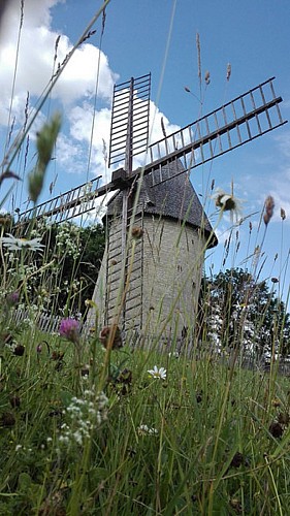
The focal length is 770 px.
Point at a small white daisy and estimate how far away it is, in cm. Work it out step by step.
Location: (227, 202)
Edge pixels: (216, 192), (240, 213)
Size in pixels = √((240 - 216)² + (213 - 192)²) = 32 px
Real size ≈ 4.0 cm
Distance from the camera = focal length × real size / size in pixels = 770 × 4.0 / 32 = 96.2 cm
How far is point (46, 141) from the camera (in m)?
0.854
